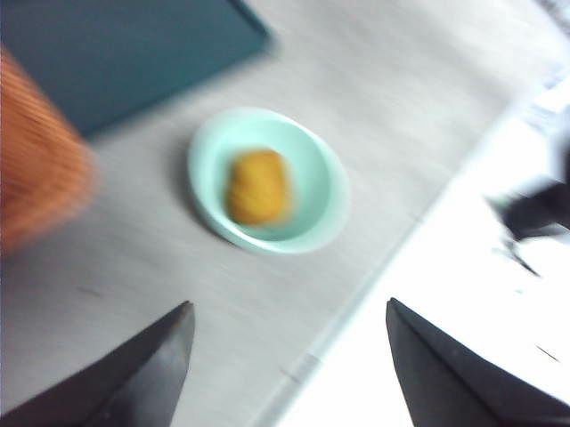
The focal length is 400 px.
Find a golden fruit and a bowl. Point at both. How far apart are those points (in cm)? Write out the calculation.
Golden fruit: at (259, 186), depth ≈ 31.7 cm
Bowl: at (334, 190), depth ≈ 34.1 cm
Gap across the image ≈ 6.1 cm
Depth gap = 34.1 − 31.7 = 2.4 cm
Total distance = √(gap across the image² + depth gap²) = √(6.1² + 2.4²) = 6.6 cm
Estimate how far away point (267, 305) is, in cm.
33.0
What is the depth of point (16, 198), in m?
0.272
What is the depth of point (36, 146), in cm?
25.4
